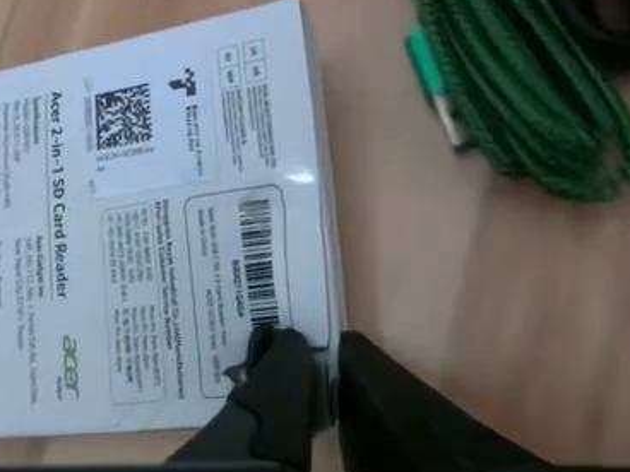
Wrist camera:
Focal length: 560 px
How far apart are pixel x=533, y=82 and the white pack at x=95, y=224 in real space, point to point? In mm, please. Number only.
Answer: 93
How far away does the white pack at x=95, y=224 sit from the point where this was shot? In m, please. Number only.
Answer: 0.118
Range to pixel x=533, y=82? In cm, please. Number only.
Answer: 10.8
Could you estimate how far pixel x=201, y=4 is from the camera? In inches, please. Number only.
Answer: 5.6
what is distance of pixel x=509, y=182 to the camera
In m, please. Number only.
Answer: 0.112
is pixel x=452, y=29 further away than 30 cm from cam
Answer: no
